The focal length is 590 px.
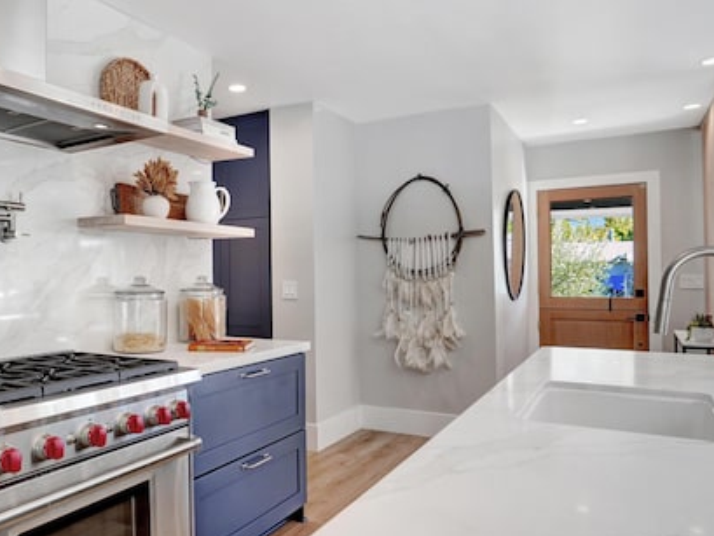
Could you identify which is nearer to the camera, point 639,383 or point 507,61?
point 639,383

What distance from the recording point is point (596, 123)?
17.7ft

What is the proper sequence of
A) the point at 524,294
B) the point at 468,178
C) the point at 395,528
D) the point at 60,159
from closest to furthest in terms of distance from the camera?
the point at 395,528
the point at 60,159
the point at 468,178
the point at 524,294

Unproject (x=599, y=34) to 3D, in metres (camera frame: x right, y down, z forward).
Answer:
(1.27, -1.25, 3.37)

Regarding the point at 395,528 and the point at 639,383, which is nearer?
the point at 395,528

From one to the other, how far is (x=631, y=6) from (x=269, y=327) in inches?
115

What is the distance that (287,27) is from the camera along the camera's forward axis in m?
3.01

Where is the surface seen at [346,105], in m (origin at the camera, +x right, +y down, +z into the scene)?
(-0.09, -1.21, 4.46)

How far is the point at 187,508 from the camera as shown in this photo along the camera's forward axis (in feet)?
6.81

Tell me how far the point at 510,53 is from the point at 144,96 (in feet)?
7.14

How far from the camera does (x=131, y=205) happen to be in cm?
253

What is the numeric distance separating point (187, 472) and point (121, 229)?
1.06 meters

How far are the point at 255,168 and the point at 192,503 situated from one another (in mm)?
2841

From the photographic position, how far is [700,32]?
3411 mm

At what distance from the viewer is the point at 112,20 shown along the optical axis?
8.64 ft

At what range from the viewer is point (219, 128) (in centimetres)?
278

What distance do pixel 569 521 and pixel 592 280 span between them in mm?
5624

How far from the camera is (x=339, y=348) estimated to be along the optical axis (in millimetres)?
4596

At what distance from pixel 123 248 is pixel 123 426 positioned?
3.45 ft

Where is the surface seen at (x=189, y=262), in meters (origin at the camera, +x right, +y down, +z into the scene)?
(-0.87, -0.03, 3.01)

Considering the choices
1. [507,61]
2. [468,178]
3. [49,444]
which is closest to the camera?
[49,444]

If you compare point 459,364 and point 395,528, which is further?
point 459,364

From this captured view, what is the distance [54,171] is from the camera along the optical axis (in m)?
2.29
